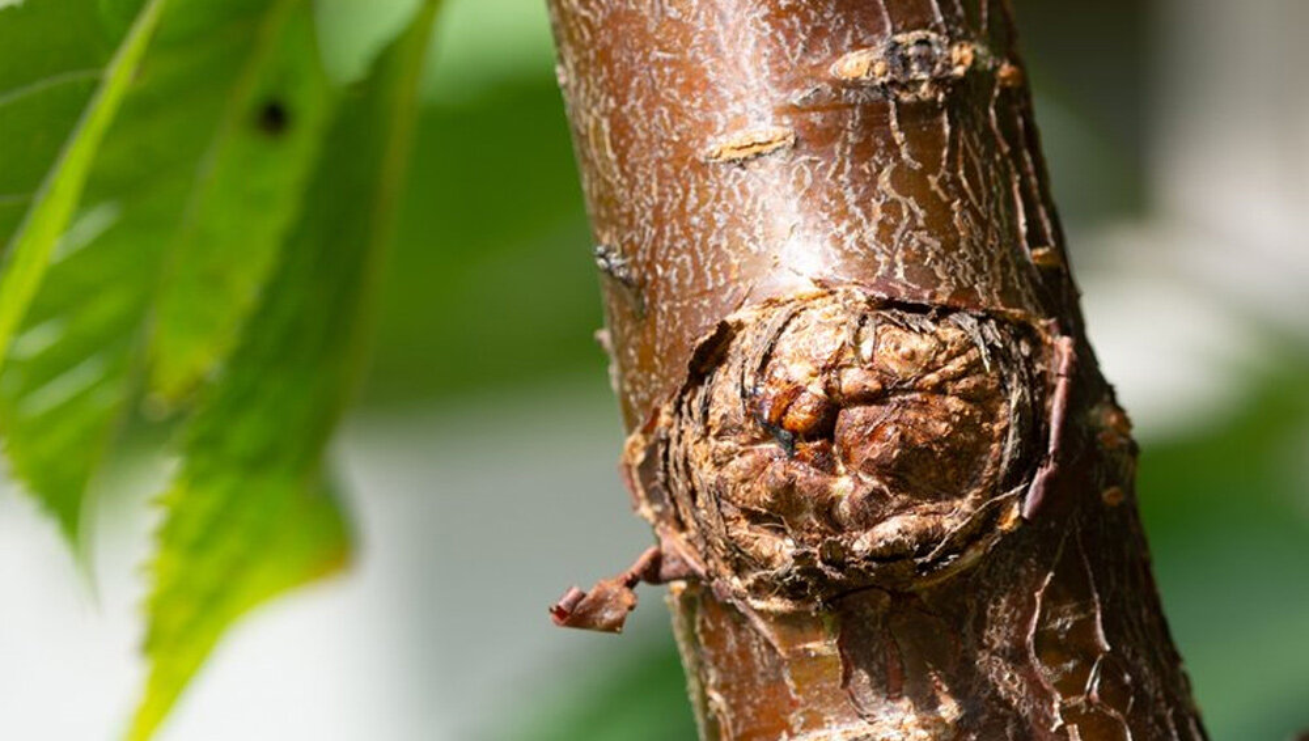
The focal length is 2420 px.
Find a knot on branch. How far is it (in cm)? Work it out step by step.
Location: (846, 447)
Opposite edges: (638, 494), (1046, 396)
Span in the image = √((1046 − 638)² + (494 − 396)²) = 420 px
Physical span ≈ 3.1 cm
Depth = focal length × physical span / span in the image = 2420 × 3.1 / 420 = 17.9 cm
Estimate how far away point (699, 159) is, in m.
0.192
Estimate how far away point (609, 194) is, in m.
0.199
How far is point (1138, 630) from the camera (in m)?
0.189
